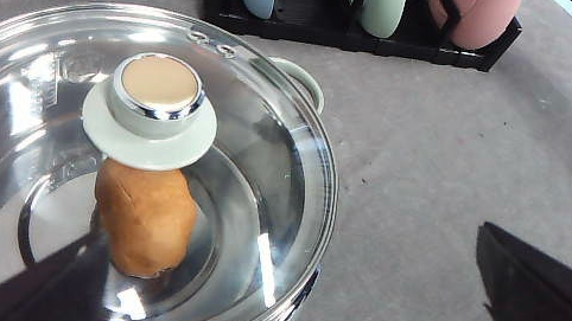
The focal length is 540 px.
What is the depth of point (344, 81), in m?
0.649
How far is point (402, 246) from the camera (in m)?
0.512
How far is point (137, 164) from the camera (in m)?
0.277
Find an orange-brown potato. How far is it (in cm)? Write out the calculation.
Location: (143, 224)
Endpoints: (98, 214), (192, 228)
Size in the image = √((192 − 98)² + (228 − 214)²) = 95 px
Actual size ≈ 6.1 cm
Distance = focal length × actual size / size in the image = 540 × 6.1 / 95 = 34.7 cm
